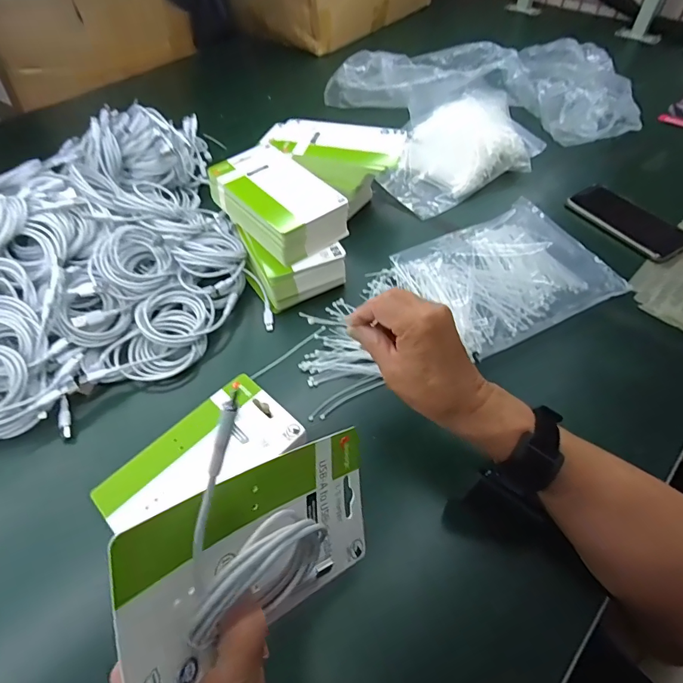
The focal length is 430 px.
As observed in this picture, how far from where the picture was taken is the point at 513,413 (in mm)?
347

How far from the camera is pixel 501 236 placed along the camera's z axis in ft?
1.939

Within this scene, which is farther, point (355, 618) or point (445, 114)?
point (445, 114)

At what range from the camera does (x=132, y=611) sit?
188 millimetres

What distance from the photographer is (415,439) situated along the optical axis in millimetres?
439

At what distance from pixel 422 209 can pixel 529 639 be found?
1.818ft

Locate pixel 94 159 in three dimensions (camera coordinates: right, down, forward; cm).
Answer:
(-34.1, -25.1, 58.7)

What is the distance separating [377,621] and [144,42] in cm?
116.3

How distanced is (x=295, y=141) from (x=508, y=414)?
1.601 ft

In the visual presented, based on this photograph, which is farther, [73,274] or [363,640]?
[73,274]

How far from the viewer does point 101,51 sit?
901mm

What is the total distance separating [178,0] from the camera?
92.0cm

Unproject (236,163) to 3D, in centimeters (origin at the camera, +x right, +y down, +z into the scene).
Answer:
(-14.1, -23.9, 57.2)

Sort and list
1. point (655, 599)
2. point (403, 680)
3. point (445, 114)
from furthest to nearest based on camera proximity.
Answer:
point (445, 114) → point (403, 680) → point (655, 599)

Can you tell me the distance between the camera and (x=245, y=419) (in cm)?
43.3

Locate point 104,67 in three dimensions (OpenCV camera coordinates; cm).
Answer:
(-51.3, -59.3, 92.4)

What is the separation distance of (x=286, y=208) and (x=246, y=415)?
25.6 centimetres

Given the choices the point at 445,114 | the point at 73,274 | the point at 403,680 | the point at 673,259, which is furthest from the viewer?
the point at 445,114

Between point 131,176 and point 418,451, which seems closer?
point 418,451

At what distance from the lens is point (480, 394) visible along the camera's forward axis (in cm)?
34.9

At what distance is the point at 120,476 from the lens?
1.310ft

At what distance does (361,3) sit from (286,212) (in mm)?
747

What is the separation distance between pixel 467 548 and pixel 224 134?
0.785 meters
